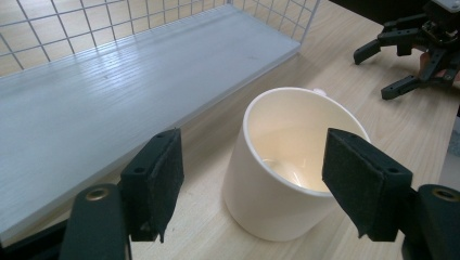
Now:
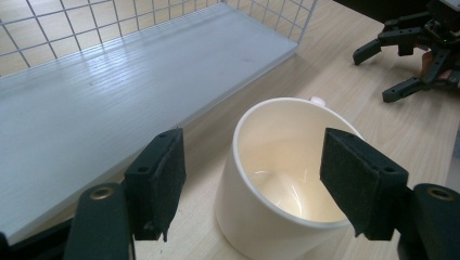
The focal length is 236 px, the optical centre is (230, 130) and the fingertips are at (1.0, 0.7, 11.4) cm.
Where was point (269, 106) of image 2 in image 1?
[275, 95]
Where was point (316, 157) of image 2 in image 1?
[318, 146]
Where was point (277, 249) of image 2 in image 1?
[282, 225]
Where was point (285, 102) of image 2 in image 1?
[290, 91]
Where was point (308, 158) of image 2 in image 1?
[310, 146]
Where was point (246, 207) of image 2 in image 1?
[256, 187]
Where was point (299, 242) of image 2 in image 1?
[304, 215]
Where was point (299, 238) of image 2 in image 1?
[304, 211]
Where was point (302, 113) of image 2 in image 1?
[305, 102]
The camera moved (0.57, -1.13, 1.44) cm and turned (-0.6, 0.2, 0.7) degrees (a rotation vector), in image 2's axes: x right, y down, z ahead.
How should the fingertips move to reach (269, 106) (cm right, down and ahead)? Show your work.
Same point in image 1: (275, 95)
Lens distortion: small
Corrected for the turn = (275, 95) rotated by (0.6, -0.2, -0.7) degrees = (274, 92)
Parallax in y = 92 - 106 = -14 px
Pixels from centre = 92 - 130 = -38 px
Depth = (focal length * move down - pixels from centre * move ahead) / parallax = (236 * (-1.13) - (-38) * 1.44) / (-14) = (-266.68 - (-54.72)) / (-14) = -211.96 / (-14) = 15.1 cm
Right of the camera = (x - centre x) * depth / focal length = (269 - 230) * 15.1 / 236 = 2.5 cm
Down from the camera = (y - centre y) * depth / focal length = (106 - 130) * 15.1 / 236 = -1.5 cm
Offset = (right, down, depth) - fingertips = (2.5, -1.5, 15.1) - (1.0, 0.7, 11.4) = (1.5, -2.2, 3.7) cm
Between the fingers? no
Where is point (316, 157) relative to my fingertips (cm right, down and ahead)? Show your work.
Same point in image 1: (318, 146)
Lens distortion: small
Corrected for the turn = (318, 146) rotated by (0.6, -0.2, -0.7) degrees = (317, 142)
Parallax in y = 142 - 157 = -15 px
Pixels from centre = 142 - 130 = 12 px
Depth = (focal length * move down - pixels from centre * move ahead) / parallax = (236 * (-1.13) - 12 * 1.44) / (-15) = (-266.68 - 17.28) / (-15) = -283.96 / (-15) = 18.9 cm
Right of the camera = (x - centre x) * depth / focal length = (316 - 230) * 18.9 / 236 = 6.9 cm
Down from the camera = (y - centre y) * depth / focal length = (157 - 130) * 18.9 / 236 = 2.2 cm
Offset = (right, down, depth) - fingertips = (6.9, 2.2, 18.9) - (1.0, 0.7, 11.4) = (5.9, 1.5, 7.5) cm
Between the fingers? no
